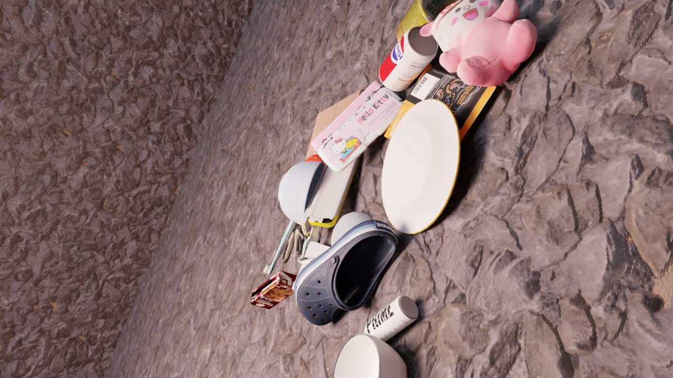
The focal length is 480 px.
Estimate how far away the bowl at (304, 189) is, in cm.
106.2
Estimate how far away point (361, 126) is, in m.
0.96
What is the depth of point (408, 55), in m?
0.89
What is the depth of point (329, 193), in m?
1.00
